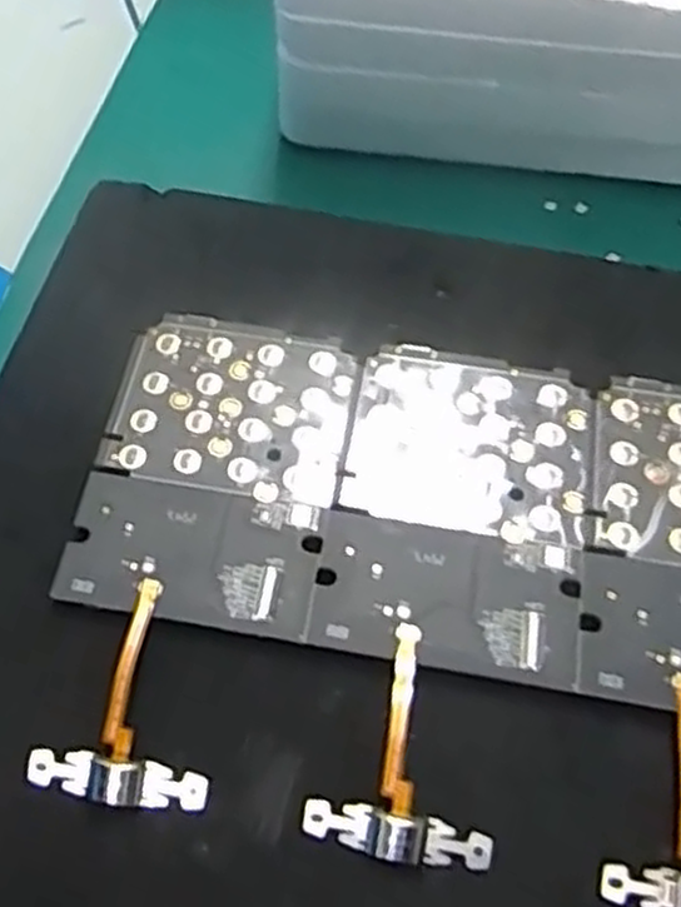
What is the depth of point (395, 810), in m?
0.186
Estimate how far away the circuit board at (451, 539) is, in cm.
21.5
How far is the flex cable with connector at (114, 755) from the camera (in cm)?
19.5
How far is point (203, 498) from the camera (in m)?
0.220
